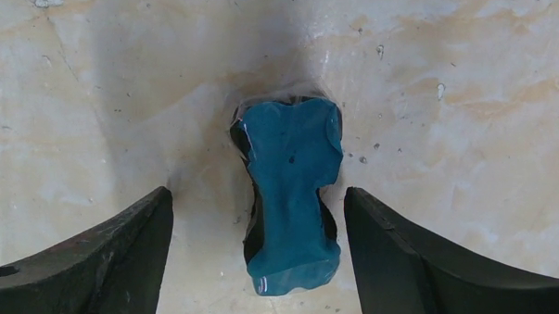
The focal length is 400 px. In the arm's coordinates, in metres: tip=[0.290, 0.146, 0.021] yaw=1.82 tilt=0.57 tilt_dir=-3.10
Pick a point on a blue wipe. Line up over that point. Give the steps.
Blue wipe: at (296, 154)
Going straight down, the gripper lands at: (262, 194)
Offset right in the picture ≈ 0.010 m
Offset up in the picture ≈ 0.020 m
Picture right, in the arm's axes = (cos(yaw), sin(yaw)) = (cos(1.82), sin(1.82)) = (-0.247, 0.969)
Picture up, in the arm's axes = (-sin(yaw), cos(yaw)) = (-0.969, -0.247)
Move = offset right · picture right + offset up · picture up = 0.010 · (-0.247, 0.969) + 0.020 · (-0.969, -0.247) = (-0.022, 0.005) m
New position = tip + move = (0.290, 0.146) + (-0.022, 0.005) = (0.268, 0.151) m
Distance to move = √((-0.022)² + 0.005²) = 0.023 m
Lined up to begin with (within 0.02 m)? 0.023 ≥ 0.02, so no
